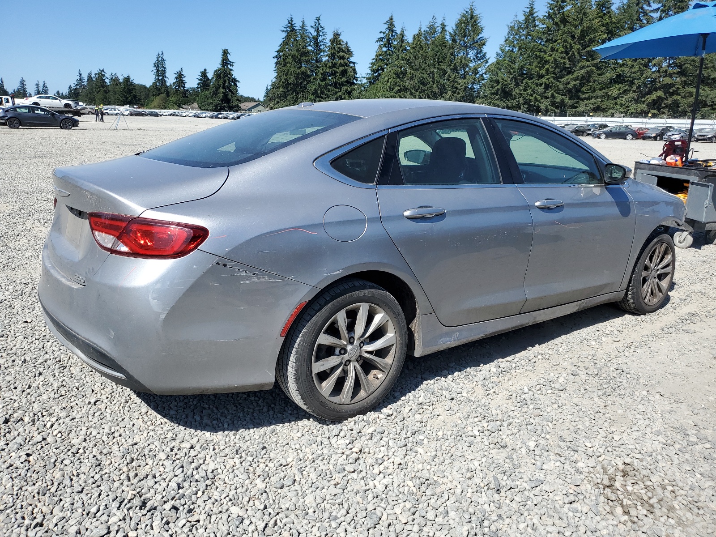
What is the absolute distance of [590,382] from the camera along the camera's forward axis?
354 cm

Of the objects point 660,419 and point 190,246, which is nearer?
point 190,246

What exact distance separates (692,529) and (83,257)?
297 cm

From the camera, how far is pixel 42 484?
2.41 meters

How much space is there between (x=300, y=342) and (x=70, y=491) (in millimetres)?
1185

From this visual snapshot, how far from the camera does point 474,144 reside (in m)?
3.50

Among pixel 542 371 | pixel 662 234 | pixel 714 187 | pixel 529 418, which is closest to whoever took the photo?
pixel 529 418

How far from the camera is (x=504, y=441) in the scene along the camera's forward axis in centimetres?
289

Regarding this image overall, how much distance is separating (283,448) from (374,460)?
0.47 metres

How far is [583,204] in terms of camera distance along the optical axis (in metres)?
3.88

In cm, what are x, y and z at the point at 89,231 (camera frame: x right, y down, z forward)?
(-127, -17, 257)

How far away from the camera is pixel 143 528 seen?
2201 millimetres

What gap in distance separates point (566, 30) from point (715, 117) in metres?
23.6

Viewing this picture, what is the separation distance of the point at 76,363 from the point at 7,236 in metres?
4.11

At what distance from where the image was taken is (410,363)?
12.3ft

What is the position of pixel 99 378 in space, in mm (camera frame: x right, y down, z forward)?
(-1586, 677, 3348)

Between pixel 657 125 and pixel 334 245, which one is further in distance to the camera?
pixel 657 125

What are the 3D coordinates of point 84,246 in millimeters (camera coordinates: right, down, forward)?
(-1299, -105, 2590)

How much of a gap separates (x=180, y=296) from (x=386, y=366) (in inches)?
49.1

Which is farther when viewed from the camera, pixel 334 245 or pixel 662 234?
pixel 662 234

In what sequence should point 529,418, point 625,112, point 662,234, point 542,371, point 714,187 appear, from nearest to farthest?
point 529,418 → point 542,371 → point 662,234 → point 714,187 → point 625,112

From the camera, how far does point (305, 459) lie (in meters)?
2.71

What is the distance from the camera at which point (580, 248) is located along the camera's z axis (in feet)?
12.7
